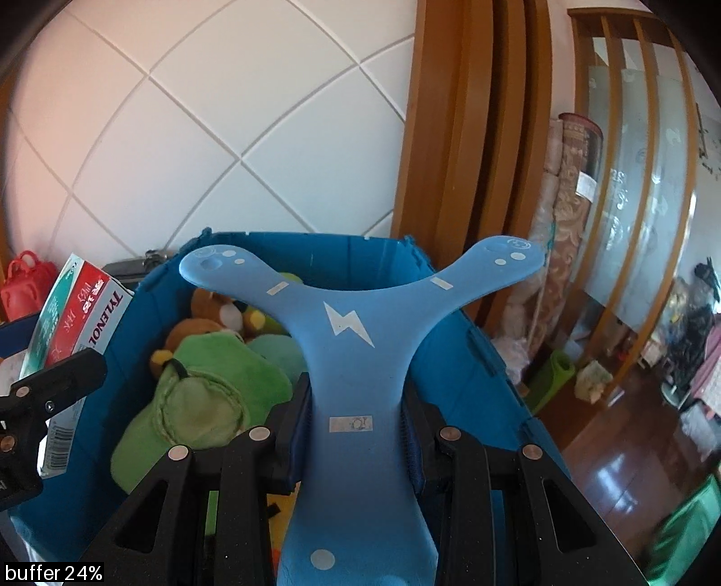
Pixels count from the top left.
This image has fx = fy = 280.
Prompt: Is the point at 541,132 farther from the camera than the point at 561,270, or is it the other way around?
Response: point at 561,270

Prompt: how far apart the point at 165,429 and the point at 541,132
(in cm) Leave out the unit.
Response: 108.0

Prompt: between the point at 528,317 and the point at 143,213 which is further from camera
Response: point at 528,317

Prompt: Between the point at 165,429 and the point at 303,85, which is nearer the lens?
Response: point at 165,429

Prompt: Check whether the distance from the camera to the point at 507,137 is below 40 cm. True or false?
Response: false

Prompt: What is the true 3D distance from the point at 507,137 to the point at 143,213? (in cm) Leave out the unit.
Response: 105.1

